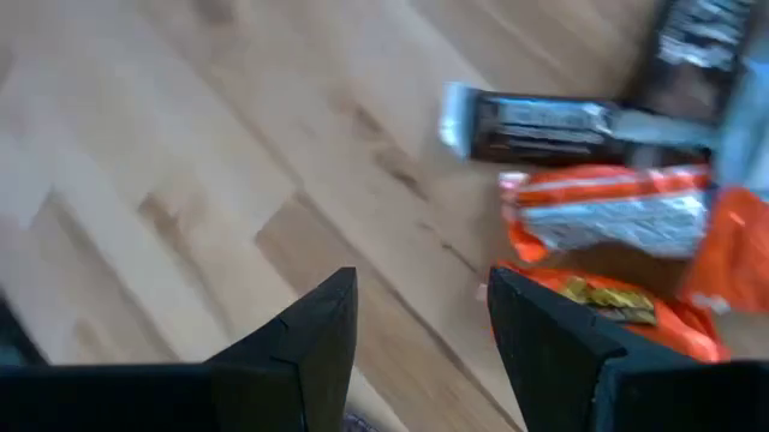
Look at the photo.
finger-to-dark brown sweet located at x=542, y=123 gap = 7.5 cm
